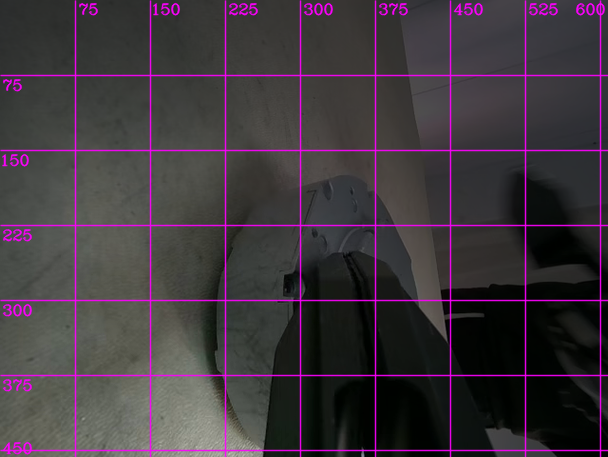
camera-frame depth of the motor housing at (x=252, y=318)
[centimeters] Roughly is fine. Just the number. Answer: 9
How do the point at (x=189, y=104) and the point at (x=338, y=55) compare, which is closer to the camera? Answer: point at (x=189, y=104)
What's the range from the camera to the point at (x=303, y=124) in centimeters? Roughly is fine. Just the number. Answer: 18
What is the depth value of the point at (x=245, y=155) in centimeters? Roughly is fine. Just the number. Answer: 13
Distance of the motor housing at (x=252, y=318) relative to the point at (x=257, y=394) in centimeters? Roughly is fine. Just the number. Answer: 2
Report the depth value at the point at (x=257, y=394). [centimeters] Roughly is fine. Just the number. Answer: 9
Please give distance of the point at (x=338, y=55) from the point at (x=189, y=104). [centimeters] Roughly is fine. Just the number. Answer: 17
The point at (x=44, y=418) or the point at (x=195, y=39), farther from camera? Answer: point at (x=195, y=39)
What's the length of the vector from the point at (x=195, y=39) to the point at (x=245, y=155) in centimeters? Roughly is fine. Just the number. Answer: 4
